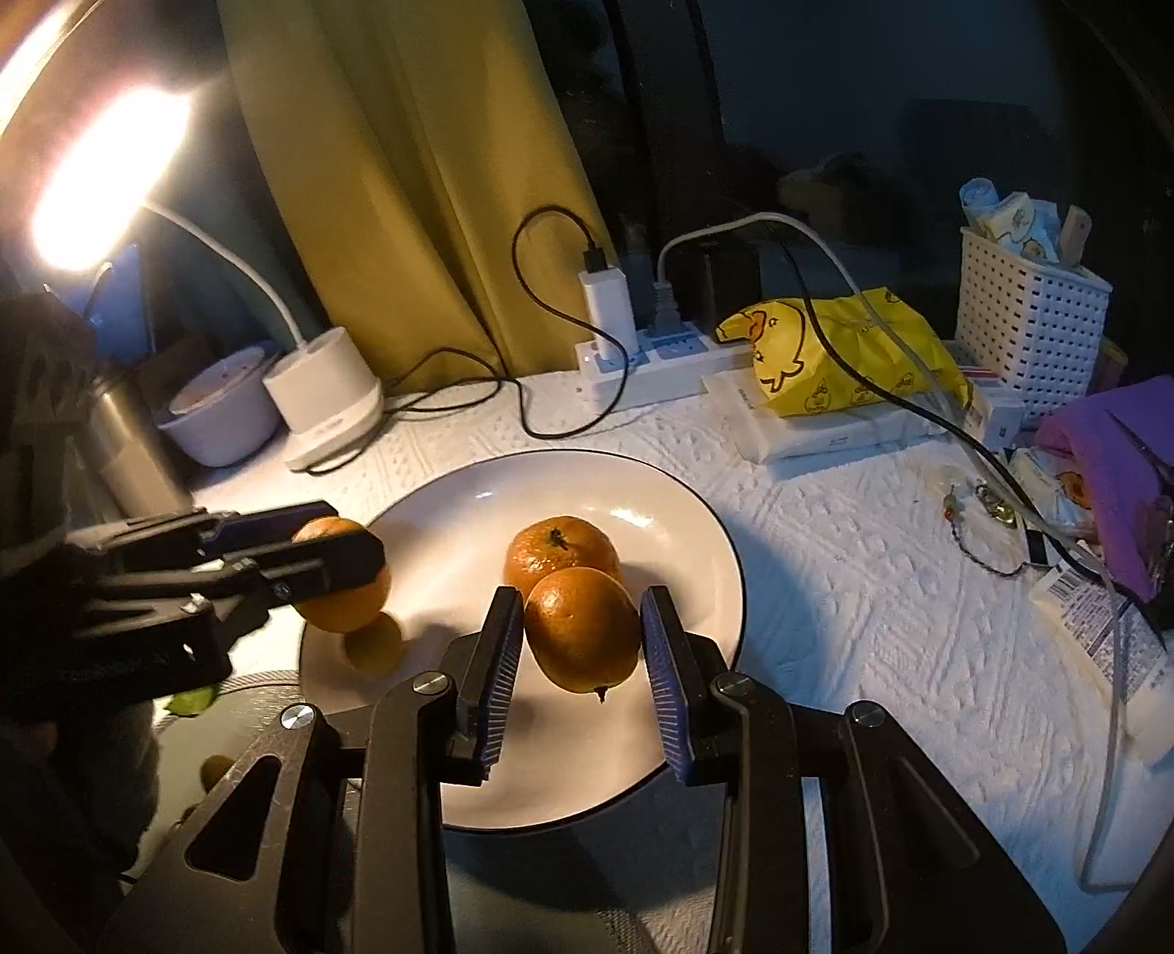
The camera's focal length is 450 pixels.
the white plate at pixel (572, 753) / the brown fruit at pixel (580, 617) distance - 5.8 centimetres
the brown fruit at pixel (580, 617) aperture needed - 3.1 centimetres
